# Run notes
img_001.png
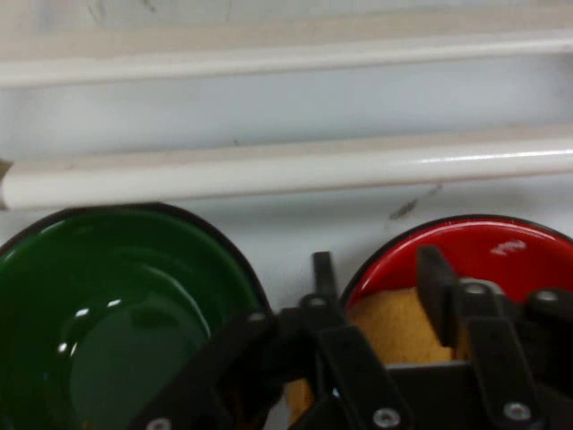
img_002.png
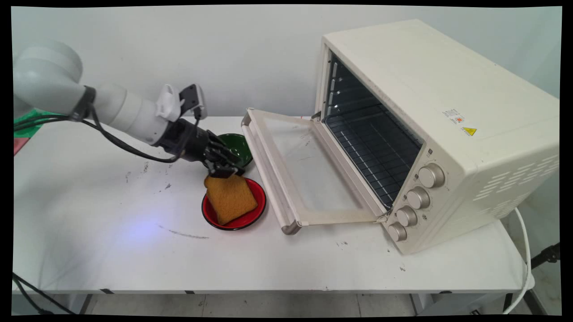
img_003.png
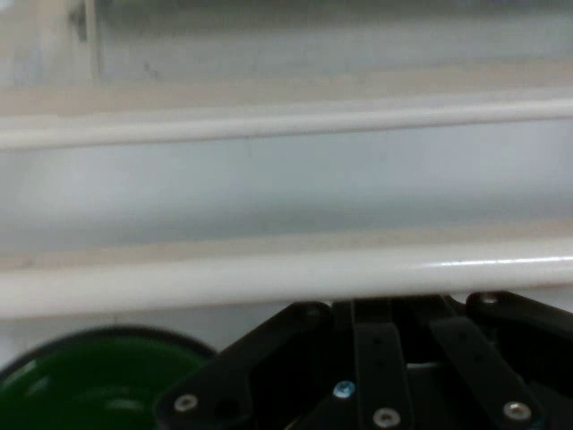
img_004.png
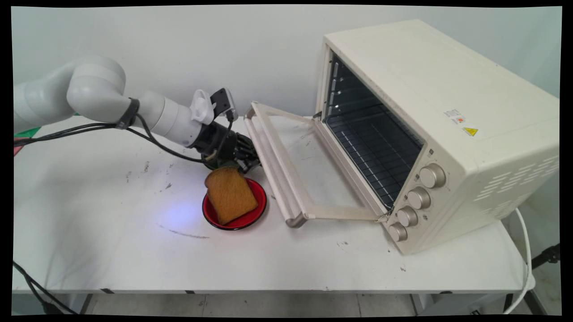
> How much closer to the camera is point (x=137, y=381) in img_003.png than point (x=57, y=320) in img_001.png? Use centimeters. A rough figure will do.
6 cm
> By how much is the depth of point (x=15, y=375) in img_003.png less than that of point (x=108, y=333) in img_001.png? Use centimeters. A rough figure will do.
9 cm
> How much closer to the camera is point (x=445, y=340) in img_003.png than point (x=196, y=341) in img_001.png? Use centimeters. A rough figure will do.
17 cm
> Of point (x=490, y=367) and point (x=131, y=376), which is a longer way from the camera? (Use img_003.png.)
point (x=131, y=376)
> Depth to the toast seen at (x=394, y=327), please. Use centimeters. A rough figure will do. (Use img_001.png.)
23 cm
